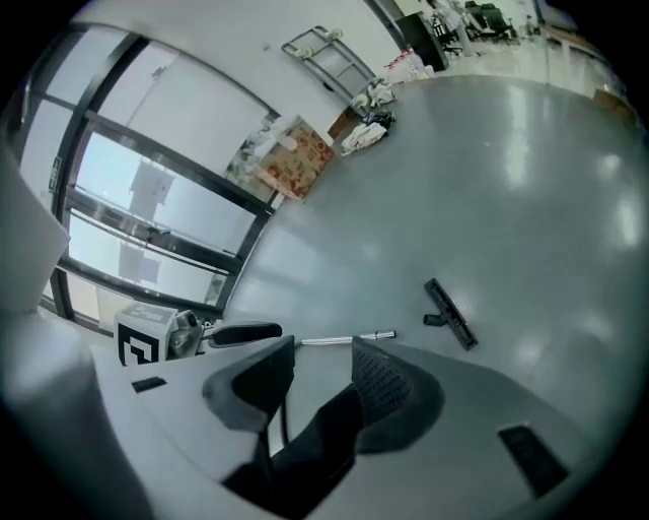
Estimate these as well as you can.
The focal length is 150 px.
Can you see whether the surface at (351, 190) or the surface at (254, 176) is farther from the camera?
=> surface at (254, 176)
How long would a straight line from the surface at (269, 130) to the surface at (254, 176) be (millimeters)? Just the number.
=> 507
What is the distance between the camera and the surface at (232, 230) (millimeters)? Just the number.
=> 1532
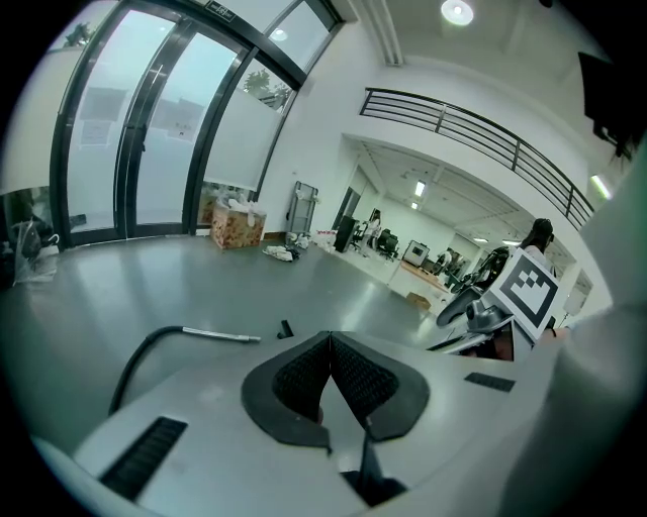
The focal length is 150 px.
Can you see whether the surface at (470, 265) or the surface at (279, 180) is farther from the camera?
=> surface at (470, 265)
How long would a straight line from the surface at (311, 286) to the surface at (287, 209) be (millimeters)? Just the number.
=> 1448
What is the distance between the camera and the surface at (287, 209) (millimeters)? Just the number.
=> 2441
